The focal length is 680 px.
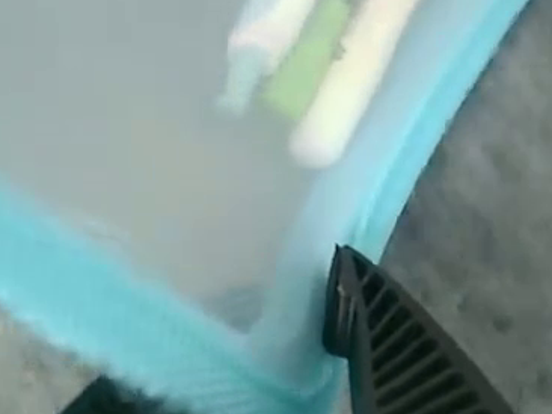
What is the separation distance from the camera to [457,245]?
17.5 centimetres

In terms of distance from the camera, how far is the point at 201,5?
15.6cm

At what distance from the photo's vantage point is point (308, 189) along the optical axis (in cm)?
15.8

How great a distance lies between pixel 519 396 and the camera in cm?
17.7

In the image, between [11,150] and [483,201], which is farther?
[483,201]

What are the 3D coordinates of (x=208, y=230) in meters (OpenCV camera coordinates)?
(-0.015, 0.005, 0.157)

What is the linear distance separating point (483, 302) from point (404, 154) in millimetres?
48

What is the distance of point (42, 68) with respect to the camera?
0.502 ft

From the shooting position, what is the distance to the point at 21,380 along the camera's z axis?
0.166 m

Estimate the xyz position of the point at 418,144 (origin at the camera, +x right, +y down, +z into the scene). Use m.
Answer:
(0.034, -0.015, 0.161)

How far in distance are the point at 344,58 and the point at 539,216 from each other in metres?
0.068

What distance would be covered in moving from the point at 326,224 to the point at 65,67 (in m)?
0.067

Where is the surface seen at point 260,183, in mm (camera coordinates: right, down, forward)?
(-4, -5, 158)

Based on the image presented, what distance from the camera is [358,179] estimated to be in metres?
0.158

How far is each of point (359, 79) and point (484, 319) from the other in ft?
0.234

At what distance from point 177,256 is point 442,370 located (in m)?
0.075

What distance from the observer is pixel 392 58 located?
162mm

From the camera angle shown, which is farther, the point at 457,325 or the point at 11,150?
the point at 457,325

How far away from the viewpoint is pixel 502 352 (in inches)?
6.96

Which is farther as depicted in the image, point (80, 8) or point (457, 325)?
point (457, 325)

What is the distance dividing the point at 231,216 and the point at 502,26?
8.4 centimetres
